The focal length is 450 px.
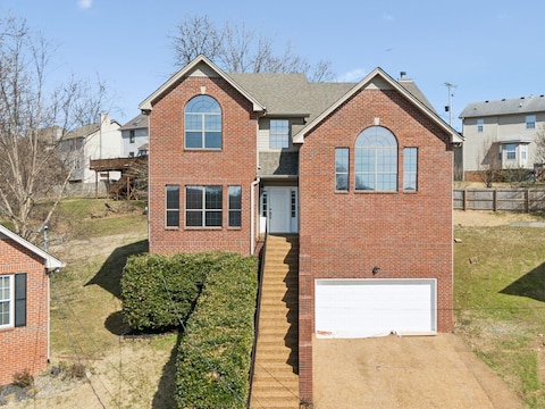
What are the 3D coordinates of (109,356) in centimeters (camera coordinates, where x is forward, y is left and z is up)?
(1554, 543, -507)

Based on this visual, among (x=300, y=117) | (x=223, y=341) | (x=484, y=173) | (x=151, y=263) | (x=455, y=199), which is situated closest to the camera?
(x=223, y=341)

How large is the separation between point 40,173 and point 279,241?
18658mm

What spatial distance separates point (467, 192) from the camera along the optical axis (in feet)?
94.4

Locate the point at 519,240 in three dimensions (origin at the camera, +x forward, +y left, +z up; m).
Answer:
(21.48, -12.08, -1.75)

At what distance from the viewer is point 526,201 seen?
27.9 meters

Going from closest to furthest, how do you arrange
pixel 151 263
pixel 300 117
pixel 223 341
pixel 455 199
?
pixel 223 341 → pixel 151 263 → pixel 300 117 → pixel 455 199

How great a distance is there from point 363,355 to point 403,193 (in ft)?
19.7

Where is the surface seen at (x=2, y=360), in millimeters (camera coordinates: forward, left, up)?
(14375, 8195, -4757)

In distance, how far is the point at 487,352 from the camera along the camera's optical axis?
14.3m

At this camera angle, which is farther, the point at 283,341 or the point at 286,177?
the point at 286,177

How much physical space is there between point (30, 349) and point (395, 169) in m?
13.8

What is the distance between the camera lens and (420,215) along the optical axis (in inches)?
656

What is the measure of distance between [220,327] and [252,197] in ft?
24.7

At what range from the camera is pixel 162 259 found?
16943 mm

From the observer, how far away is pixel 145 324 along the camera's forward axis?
1623 centimetres

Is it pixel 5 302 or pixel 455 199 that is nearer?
pixel 5 302

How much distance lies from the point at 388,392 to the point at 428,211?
6934mm

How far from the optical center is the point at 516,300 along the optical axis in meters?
17.1

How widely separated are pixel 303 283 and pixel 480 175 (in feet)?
109

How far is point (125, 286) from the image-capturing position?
53.8 ft

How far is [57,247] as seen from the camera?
92.8 ft

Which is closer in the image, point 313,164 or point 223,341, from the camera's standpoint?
point 223,341
